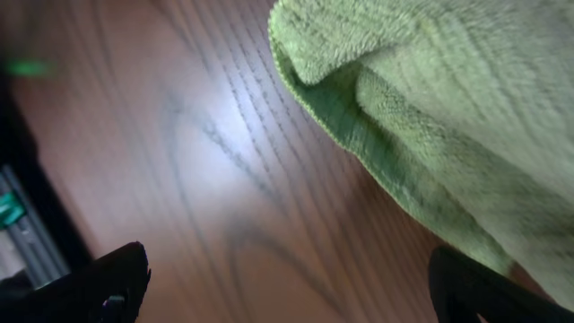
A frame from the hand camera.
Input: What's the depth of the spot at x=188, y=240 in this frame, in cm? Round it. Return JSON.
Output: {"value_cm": 22}
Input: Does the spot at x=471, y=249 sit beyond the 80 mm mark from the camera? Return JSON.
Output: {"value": true}
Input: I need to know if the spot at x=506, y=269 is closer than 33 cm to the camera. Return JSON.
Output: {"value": true}
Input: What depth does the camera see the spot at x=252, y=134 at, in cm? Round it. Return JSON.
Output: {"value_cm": 18}
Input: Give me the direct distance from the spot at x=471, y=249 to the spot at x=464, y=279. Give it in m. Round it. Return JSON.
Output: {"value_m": 0.09}
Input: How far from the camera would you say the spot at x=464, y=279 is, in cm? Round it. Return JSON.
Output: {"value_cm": 7}
